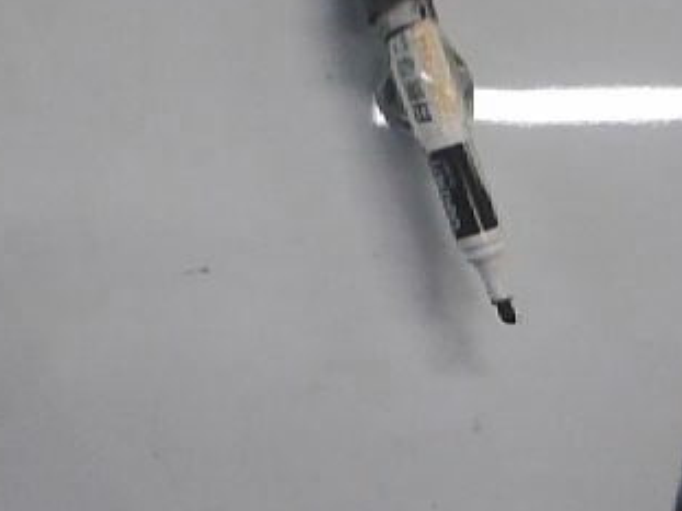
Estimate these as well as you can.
the marker at [433, 137] depth: 32.6 centimeters
d(the surface at [66, 257], the marker at [433, 137]): 12.6 centimeters
Distance (the surface at [226, 281], the surface at [430, 191]): 7.4 centimeters
est. distance the surface at [257, 211] to the surface at [235, 141]: 2.4 centimeters
camera depth of the surface at [226, 281]: 35.4 centimeters
line length the surface at [18, 117] to the surface at [490, 231]: 15.6 centimeters
distance camera to the surface at [257, 211]: 35.4 centimeters
the surface at [66, 257] z distance from camera: 35.2 centimeters
